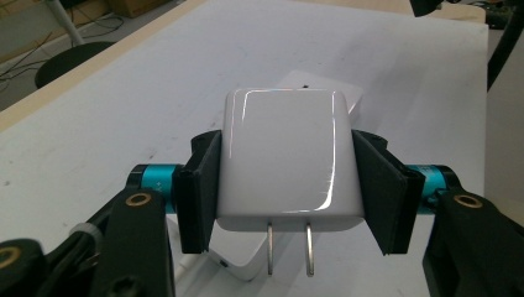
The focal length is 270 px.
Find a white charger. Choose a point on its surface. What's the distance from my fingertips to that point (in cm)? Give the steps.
Where the fingertips would meet: pixel (286, 153), depth ≈ 11.2 cm
White charger: pixel (289, 188), depth ≈ 7.7 cm
Forward = object depth - fingertip depth = 7.7 - 11.2 = -3.5 cm
Right of the fingertips ≈ -0.2 cm
Down from the fingertips ≈ 1.0 cm
Straight-line distance = √(forward² + right² + down²) = √((-3.5)² + (-0.2)² + 1.0²) = 3.6 cm
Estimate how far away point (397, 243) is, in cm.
6.6
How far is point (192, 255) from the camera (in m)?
0.195
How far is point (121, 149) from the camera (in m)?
0.296
